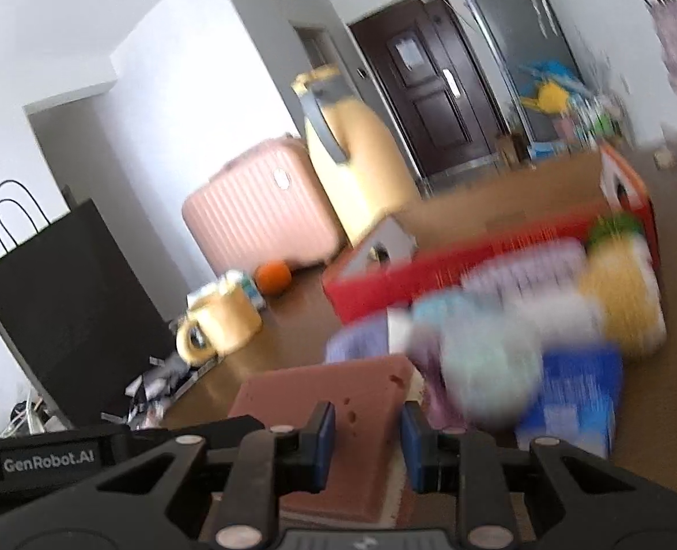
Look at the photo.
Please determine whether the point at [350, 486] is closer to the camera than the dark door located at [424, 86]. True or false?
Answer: true
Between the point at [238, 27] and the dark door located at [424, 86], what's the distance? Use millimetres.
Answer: 2508 millimetres
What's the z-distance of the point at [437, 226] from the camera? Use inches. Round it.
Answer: 23 inches
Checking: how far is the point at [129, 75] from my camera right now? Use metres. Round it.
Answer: 3.16 metres
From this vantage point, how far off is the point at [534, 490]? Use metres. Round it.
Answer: 0.07 metres
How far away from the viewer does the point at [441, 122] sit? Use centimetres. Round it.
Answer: 460 centimetres
